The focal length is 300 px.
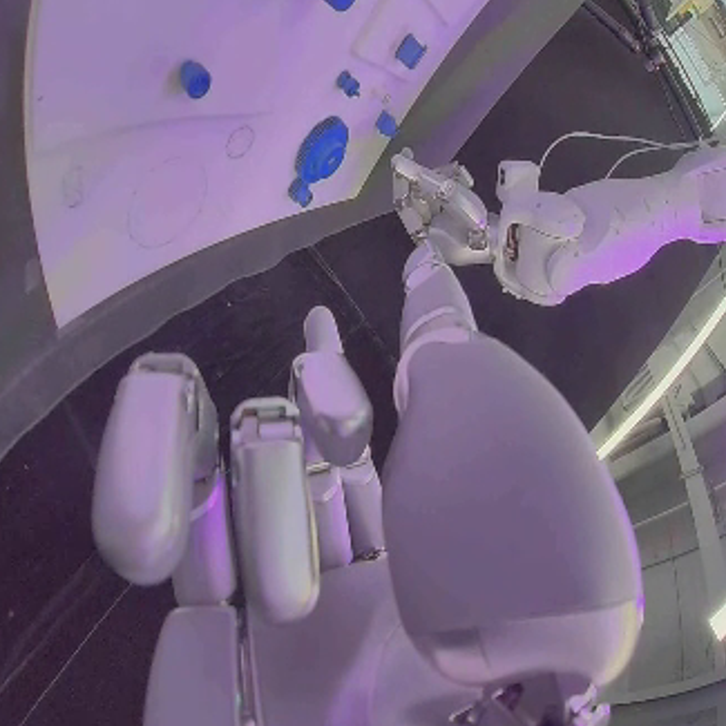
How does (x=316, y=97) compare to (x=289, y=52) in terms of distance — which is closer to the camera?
(x=289, y=52)

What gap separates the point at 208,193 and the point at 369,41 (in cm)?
16.0

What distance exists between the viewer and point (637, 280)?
841 millimetres

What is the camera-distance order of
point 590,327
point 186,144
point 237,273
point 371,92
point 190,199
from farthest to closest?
point 590,327, point 237,273, point 371,92, point 190,199, point 186,144

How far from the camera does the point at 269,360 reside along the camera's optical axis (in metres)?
0.785

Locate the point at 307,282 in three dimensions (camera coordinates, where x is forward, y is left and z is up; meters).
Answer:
(0.863, 0.163, 0.186)

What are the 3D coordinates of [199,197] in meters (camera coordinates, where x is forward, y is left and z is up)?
(0.202, 0.126, 0.100)

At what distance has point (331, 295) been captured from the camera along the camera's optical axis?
0.895m

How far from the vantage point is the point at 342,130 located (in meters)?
0.267

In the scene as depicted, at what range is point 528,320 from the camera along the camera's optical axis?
994mm

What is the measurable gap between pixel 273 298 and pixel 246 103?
2.160 feet

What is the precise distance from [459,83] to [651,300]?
1.122m

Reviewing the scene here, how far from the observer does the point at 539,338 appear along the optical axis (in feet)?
3.282

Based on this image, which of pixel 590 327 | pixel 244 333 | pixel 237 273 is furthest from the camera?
pixel 590 327

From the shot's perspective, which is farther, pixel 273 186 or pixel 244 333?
pixel 244 333

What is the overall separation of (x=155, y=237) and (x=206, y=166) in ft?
0.182

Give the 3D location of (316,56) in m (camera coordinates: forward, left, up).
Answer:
(0.182, 0.040, 0.182)

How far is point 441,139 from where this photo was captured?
52.8 centimetres

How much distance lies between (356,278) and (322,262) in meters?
0.110

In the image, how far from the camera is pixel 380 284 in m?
0.953

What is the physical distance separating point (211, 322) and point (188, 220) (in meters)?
0.560

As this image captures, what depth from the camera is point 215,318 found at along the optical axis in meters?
0.717
